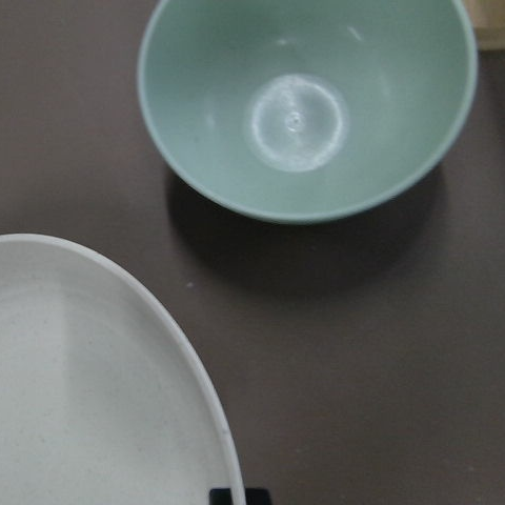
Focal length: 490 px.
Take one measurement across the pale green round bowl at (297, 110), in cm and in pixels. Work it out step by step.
Real size: about 12.6 cm
Edges: (142, 111), (467, 111)
Size in the image = 467 - 142 = 325 px
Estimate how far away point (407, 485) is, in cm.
20.9
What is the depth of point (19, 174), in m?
0.27
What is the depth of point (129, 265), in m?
0.25
